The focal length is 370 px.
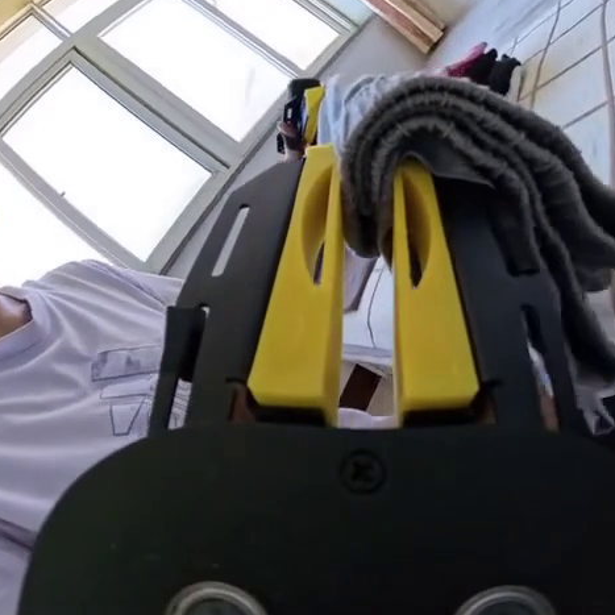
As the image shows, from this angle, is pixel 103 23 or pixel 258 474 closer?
pixel 258 474

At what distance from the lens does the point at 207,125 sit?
182.3 cm

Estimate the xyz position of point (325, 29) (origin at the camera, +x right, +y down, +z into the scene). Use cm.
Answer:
(6.9, -195.9, 213.8)

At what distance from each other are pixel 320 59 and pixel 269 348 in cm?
243.9

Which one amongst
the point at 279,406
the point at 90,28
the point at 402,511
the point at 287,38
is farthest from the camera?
the point at 287,38

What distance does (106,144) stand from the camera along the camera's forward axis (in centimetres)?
170.0

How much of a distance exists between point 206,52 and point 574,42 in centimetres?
208.2

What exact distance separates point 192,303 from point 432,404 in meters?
0.05

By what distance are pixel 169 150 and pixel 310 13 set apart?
59.63 inches

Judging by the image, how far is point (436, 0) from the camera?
1839mm

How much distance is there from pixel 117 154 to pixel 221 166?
22.60 inches

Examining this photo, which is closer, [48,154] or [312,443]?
[312,443]

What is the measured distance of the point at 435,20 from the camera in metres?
1.87

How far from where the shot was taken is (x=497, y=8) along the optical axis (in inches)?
46.36

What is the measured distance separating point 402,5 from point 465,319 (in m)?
2.66

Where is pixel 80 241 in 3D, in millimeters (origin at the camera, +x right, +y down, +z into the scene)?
(-1136, -254, 1671)

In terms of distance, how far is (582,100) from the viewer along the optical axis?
1.400 ft

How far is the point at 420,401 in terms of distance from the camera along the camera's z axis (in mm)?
66

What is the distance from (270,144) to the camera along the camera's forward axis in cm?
179.2

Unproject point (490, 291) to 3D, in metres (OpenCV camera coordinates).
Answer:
(0.039, -0.002, 0.073)

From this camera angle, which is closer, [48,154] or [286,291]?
[286,291]

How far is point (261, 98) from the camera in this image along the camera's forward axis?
1.95m

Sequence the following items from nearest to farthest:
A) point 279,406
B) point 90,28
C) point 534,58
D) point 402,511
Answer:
point 402,511 < point 279,406 < point 534,58 < point 90,28
